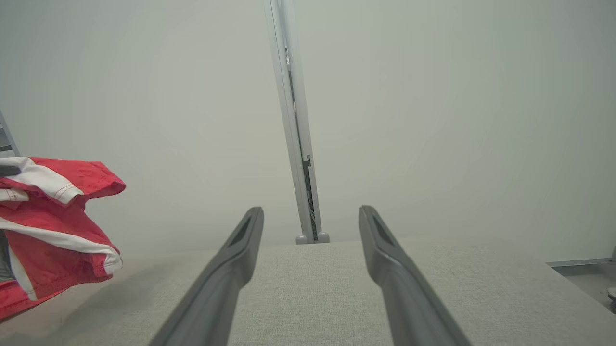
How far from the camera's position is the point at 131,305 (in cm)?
35.5

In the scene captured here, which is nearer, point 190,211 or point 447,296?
point 447,296

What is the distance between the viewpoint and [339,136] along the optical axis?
2.250ft

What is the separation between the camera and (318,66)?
2.087 ft

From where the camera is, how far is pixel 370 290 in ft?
1.066

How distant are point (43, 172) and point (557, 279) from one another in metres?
0.701

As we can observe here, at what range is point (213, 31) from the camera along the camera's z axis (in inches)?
24.68

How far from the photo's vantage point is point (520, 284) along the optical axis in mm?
305

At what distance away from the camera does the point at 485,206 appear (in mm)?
695

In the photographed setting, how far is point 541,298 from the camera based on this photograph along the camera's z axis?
0.907 ft

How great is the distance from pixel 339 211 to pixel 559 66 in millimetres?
696

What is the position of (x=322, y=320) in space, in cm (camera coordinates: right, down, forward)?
(2.1, 18.1, 28.5)

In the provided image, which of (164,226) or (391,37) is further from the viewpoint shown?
(164,226)

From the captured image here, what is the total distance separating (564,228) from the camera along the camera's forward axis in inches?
27.01

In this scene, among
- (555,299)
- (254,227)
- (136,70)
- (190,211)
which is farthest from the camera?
(190,211)

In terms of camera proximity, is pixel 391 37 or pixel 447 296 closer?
pixel 447 296

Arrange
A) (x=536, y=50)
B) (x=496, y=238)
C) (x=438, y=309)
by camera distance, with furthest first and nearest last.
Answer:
(x=536, y=50)
(x=496, y=238)
(x=438, y=309)

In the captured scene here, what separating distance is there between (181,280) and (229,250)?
409mm

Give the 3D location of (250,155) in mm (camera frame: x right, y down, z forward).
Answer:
(-166, -48, 720)

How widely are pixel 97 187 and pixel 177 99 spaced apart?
17.01 inches

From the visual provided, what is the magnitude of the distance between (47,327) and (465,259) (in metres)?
0.646

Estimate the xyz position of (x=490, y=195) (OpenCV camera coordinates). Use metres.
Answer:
(0.547, 0.072, 0.684)

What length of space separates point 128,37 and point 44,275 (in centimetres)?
64.6
